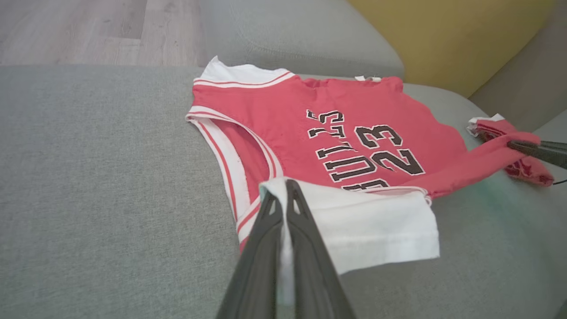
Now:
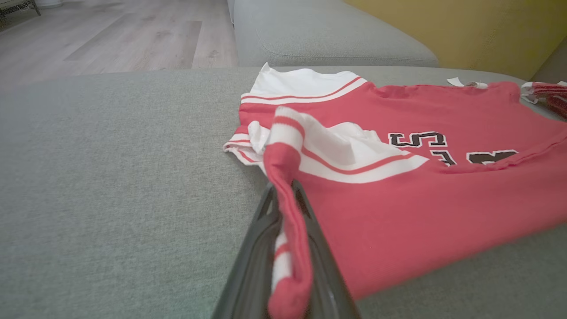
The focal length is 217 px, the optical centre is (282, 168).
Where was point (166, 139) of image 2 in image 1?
[168, 188]
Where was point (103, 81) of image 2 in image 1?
[66, 88]
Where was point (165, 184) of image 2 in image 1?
[180, 247]
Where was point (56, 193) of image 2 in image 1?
[64, 264]
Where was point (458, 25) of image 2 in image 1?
[425, 36]
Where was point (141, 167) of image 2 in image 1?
[150, 226]
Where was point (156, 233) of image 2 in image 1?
[184, 301]
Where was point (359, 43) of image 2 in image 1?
[337, 43]
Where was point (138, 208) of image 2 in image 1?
[160, 276]
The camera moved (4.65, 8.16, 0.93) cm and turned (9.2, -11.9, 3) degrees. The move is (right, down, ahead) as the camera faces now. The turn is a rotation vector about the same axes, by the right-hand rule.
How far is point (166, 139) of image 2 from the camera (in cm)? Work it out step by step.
Match in image 1: (168, 188)
Lens distortion: small
Corrected for the turn = (168, 188) rotated by (-9.2, 11.9, -3) degrees = (220, 226)
Parallax in y = 226 - 139 = 87 px
Pixels from centre = 226 - 168 = 58 px
Depth = (focal length · move down - pixels from centre · move ahead) / parallax = (217 · 8.16 - 58 · 0.93) / 87 = (1770.72 - 53.94) / 87 = 1716.78 / 87 = 19.7 cm
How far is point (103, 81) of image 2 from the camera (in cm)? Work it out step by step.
Match in image 1: (66, 88)
Lens distortion: too large to triangulate
Depth ≈ 28.7 cm
